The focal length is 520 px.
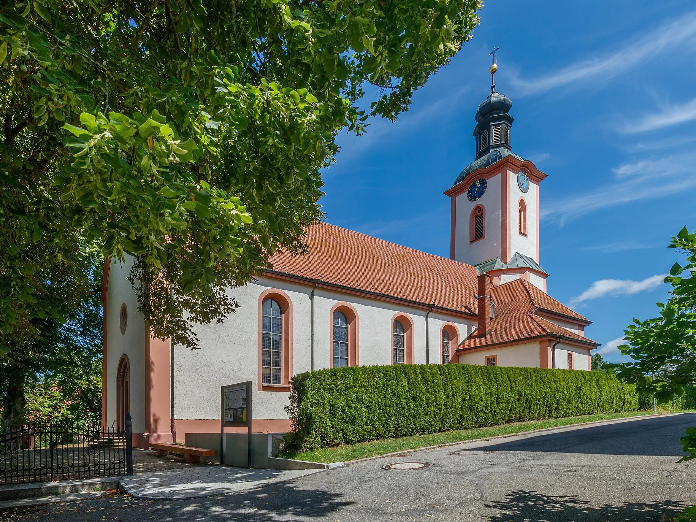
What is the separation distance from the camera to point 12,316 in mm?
5952

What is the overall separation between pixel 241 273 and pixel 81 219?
4520 mm

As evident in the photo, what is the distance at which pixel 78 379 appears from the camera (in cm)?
2780

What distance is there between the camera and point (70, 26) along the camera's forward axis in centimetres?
559

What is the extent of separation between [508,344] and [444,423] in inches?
325

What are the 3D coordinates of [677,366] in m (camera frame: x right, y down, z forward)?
(2.70, 0.86, 4.25)

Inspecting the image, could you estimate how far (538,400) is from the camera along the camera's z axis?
19167 millimetres

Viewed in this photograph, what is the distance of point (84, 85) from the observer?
4.82m

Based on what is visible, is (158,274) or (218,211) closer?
(218,211)

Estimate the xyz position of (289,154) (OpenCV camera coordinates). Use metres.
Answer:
(-0.56, -1.01, 4.98)

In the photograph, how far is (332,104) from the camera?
549cm

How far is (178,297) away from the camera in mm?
11232

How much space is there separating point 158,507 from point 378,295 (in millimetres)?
14537

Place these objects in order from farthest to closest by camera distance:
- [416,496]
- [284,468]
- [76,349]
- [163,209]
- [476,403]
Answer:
[76,349] > [476,403] > [284,468] > [416,496] > [163,209]

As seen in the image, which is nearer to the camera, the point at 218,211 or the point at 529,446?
the point at 218,211

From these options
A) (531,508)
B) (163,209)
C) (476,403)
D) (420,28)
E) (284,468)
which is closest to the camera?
(163,209)

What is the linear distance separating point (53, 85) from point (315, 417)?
10.2 metres

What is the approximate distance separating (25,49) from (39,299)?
25.6 ft

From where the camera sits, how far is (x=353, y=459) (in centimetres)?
1112

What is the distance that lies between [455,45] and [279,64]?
2765 mm

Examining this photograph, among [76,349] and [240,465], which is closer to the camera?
[240,465]

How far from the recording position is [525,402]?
61.6ft

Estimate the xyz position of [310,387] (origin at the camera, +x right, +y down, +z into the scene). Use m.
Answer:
(-0.92, 3.14, 12.92)
